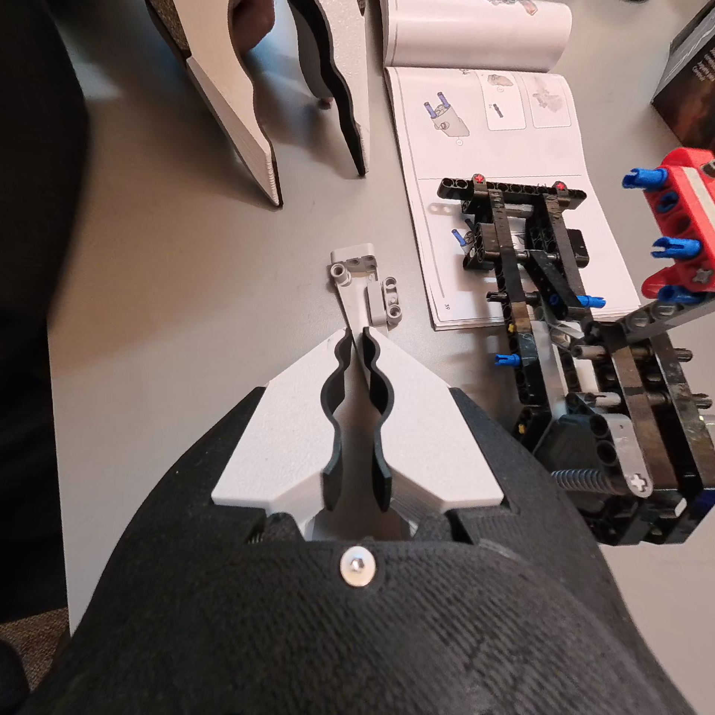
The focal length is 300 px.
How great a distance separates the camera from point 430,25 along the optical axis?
0.20 meters

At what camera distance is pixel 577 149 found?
0.683 ft

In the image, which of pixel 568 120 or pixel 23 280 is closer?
pixel 23 280

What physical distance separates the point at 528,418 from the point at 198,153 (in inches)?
8.94

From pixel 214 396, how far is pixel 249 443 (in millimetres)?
77

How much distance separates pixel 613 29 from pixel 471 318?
1.028 ft

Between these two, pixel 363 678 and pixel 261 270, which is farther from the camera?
pixel 261 270

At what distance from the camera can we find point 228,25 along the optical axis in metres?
0.13

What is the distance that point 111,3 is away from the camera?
0.659ft

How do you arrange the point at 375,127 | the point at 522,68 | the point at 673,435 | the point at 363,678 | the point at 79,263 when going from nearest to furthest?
the point at 363,678
the point at 673,435
the point at 79,263
the point at 375,127
the point at 522,68

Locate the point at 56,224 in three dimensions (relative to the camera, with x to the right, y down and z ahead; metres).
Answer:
(-0.147, -0.065, 0.146)

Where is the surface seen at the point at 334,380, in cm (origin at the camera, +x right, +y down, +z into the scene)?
(-0.8, 0.8, 10.0)

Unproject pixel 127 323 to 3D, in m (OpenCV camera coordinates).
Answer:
(-0.112, -0.017, 0.146)

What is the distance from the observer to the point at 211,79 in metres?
0.13

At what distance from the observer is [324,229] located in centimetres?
17.2

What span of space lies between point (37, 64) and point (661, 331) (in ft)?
0.93

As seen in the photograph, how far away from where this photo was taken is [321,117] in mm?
194

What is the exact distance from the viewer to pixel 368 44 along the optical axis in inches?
8.53

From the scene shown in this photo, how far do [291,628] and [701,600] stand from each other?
0.21 m

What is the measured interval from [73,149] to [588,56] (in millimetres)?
370

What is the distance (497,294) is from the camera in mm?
142

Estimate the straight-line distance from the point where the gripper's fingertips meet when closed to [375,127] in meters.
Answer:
0.14

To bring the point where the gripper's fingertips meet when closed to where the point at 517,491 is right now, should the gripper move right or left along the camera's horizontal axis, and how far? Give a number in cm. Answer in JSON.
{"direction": "right", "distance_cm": 3.5}

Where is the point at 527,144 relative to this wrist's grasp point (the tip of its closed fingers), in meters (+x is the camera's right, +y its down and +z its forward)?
(0.115, -0.129, 0.050)

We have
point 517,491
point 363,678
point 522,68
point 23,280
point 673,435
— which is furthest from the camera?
point 522,68

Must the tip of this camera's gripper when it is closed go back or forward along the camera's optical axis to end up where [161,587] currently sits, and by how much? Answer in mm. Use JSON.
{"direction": "back", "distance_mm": 103}

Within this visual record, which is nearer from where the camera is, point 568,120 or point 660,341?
point 660,341
